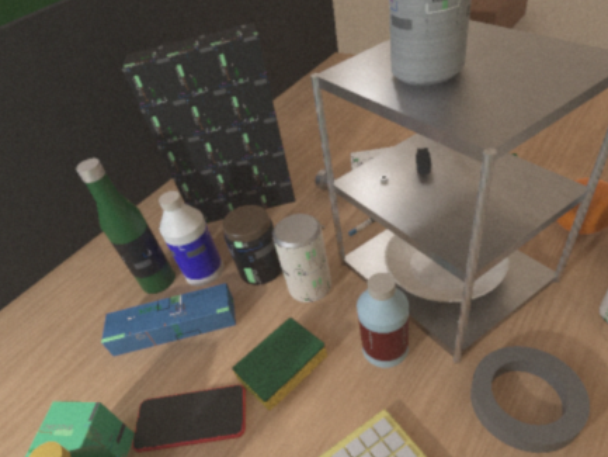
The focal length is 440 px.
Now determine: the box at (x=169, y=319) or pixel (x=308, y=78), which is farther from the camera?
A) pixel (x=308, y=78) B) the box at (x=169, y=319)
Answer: A
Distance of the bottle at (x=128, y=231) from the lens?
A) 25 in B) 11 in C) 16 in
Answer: A
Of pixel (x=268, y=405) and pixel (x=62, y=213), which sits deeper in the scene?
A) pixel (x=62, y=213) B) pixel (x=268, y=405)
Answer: A
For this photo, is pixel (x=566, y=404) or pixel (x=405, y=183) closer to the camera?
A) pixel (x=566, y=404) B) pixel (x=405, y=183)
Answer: A
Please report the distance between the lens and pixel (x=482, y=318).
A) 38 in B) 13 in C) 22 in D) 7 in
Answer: C
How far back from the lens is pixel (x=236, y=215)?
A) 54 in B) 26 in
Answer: B
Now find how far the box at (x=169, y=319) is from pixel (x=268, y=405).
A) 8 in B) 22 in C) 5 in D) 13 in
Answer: A
